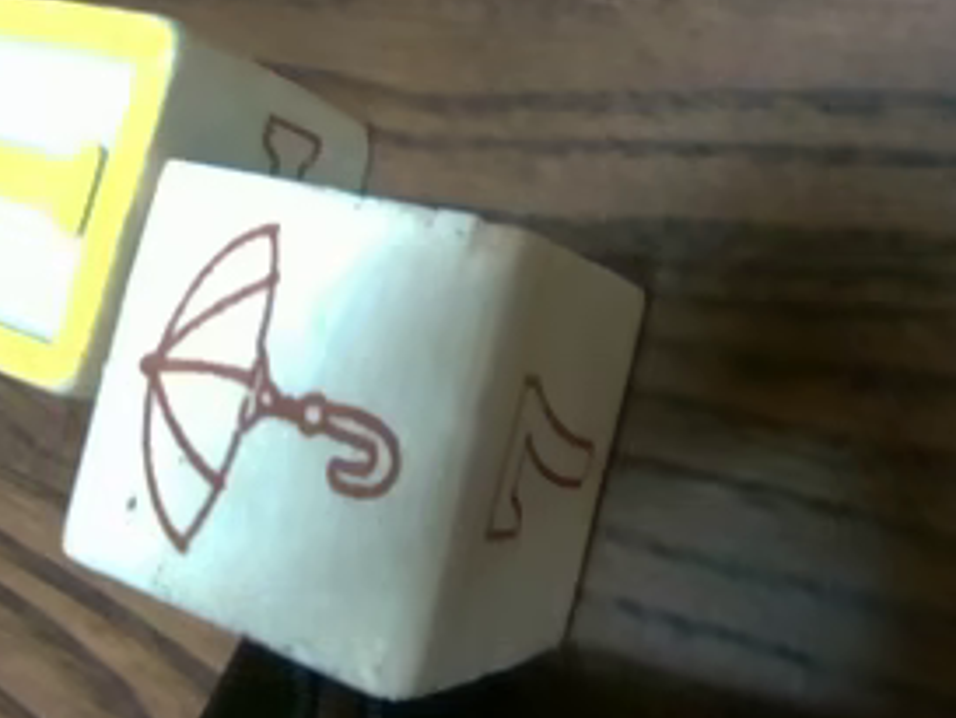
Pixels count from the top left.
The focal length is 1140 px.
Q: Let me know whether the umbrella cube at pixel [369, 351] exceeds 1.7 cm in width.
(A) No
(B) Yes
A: (B) Yes
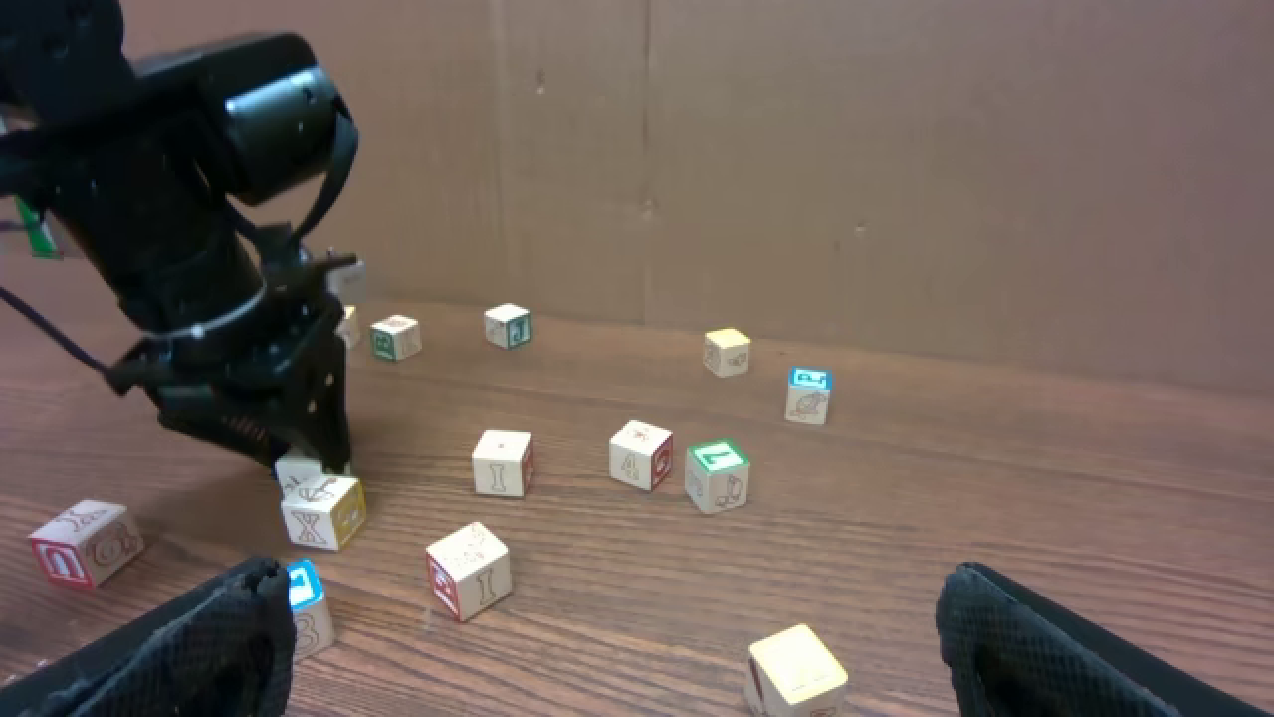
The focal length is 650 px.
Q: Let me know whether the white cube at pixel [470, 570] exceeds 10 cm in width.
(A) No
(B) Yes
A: (A) No
